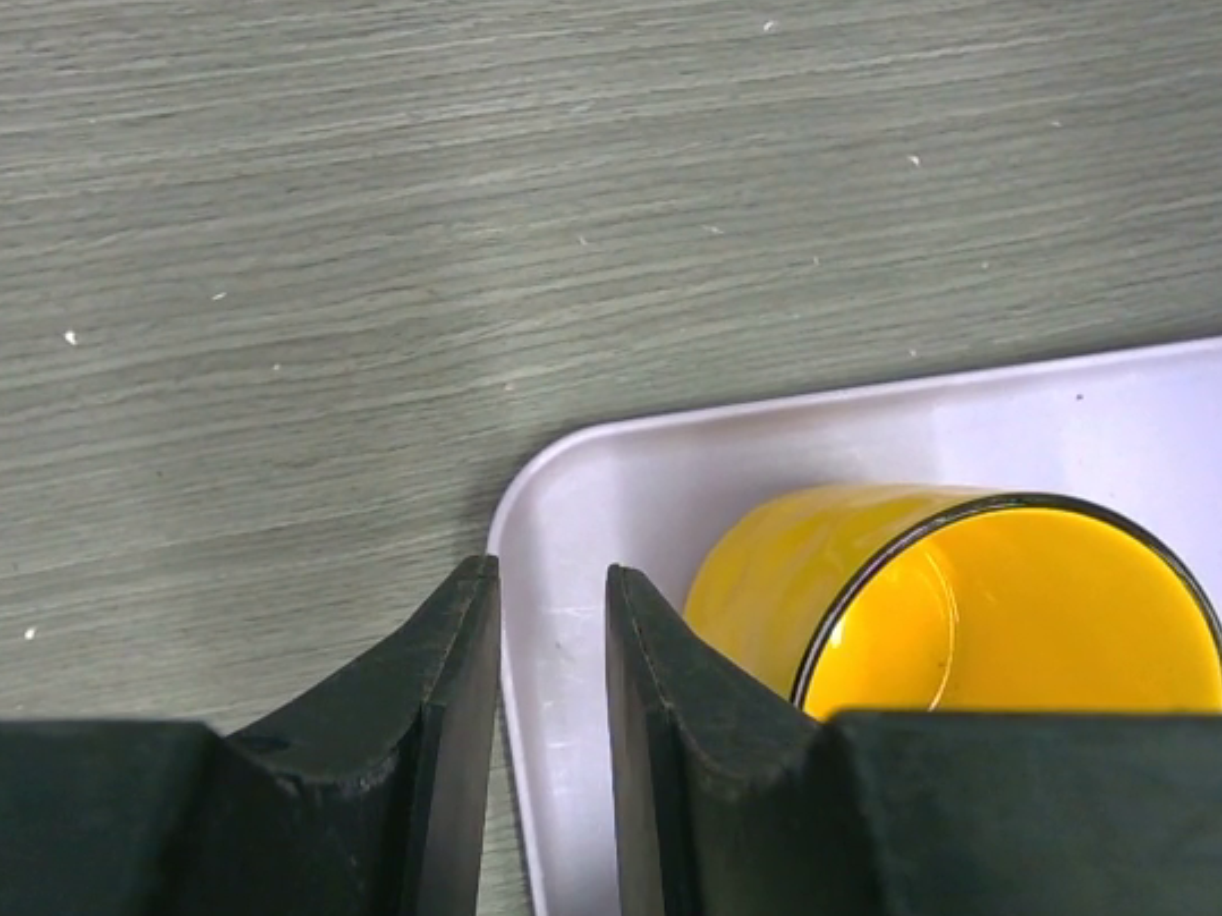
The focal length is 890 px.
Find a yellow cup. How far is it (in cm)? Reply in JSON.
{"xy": [969, 615], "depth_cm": 22.8}
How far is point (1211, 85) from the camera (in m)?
0.255
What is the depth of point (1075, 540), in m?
0.168
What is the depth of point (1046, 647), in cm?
20.1
